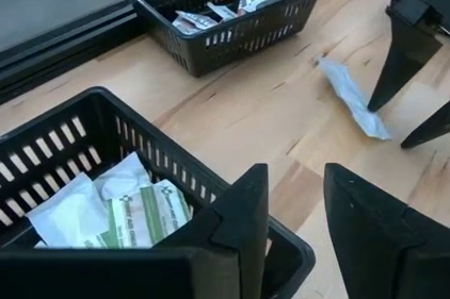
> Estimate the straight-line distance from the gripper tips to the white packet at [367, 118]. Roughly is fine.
about 7 in
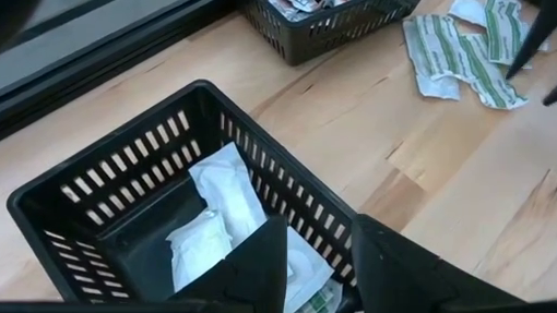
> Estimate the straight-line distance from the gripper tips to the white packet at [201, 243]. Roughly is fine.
about 4 in
